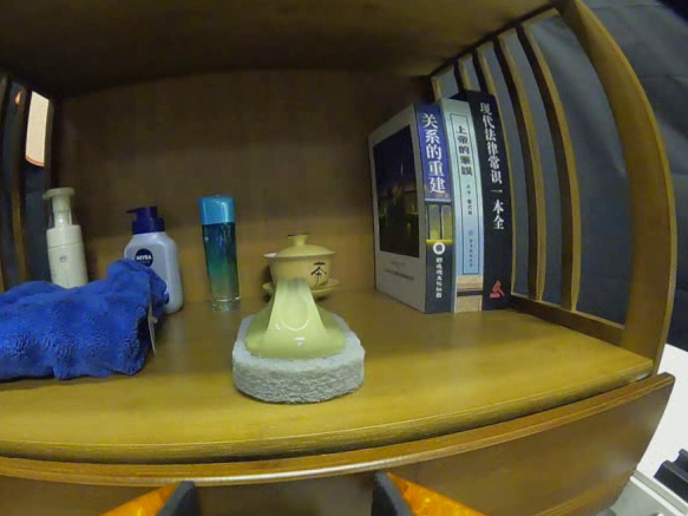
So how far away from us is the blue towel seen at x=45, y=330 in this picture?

~180 millimetres.

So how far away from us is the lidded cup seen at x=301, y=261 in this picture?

~423 millimetres.

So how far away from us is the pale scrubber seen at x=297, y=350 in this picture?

~191 millimetres.

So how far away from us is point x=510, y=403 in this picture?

~176 millimetres.

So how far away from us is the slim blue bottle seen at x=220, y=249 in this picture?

~413 millimetres.

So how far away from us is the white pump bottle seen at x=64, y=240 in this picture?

~357 millimetres.

